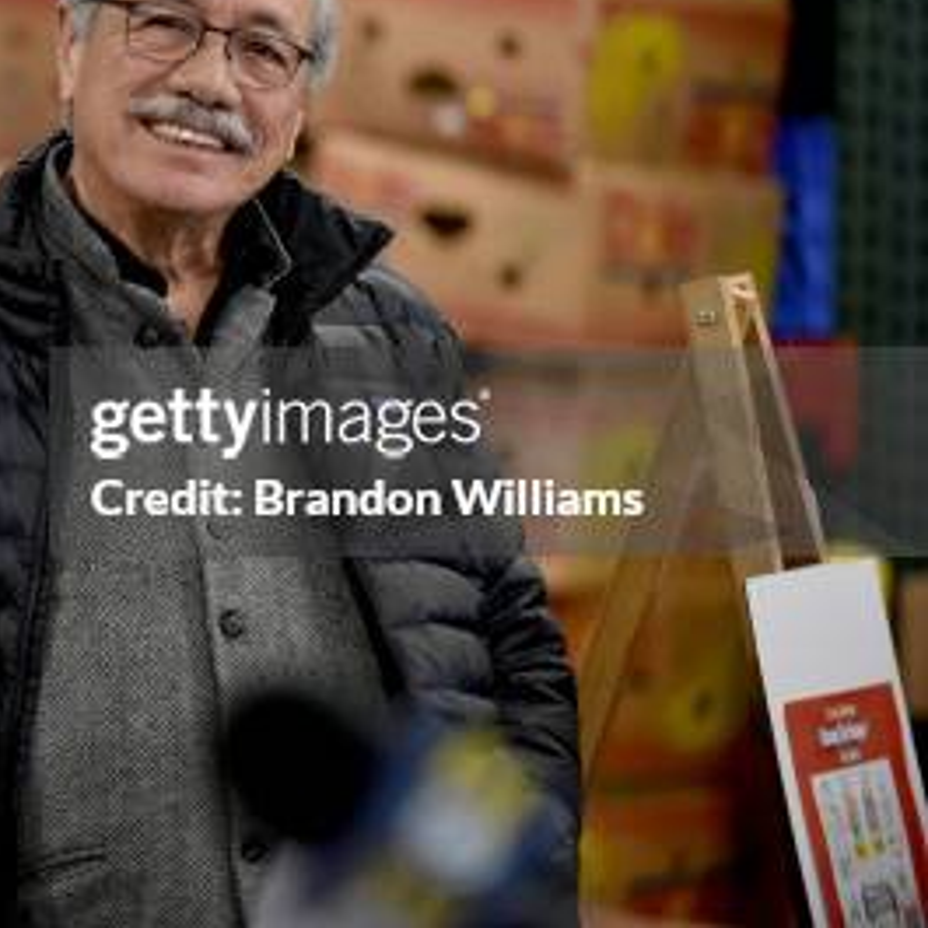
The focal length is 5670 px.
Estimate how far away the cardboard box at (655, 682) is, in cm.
745.6
